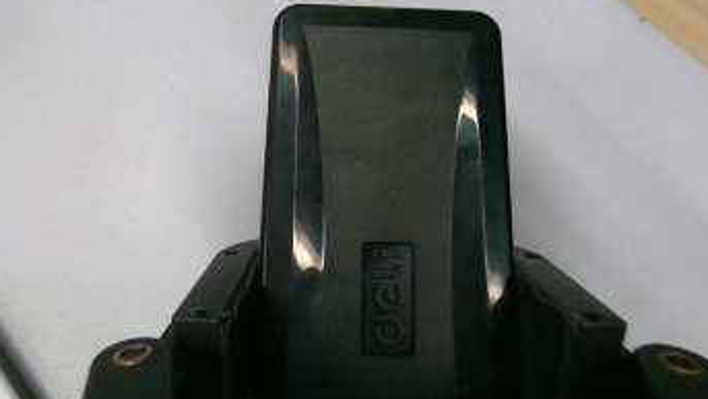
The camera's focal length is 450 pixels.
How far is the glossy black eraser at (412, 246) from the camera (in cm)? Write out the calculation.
True size ~ 4.3 cm
Edges: (261, 246), (510, 246)
Apparent size = 510 - 261 = 249 px
Distance from the camera = focal length * true size / apparent size = 450 * 4.3 / 249 = 7.8 cm
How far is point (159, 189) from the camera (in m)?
0.155
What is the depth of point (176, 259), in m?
0.148
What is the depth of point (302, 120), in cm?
8.1
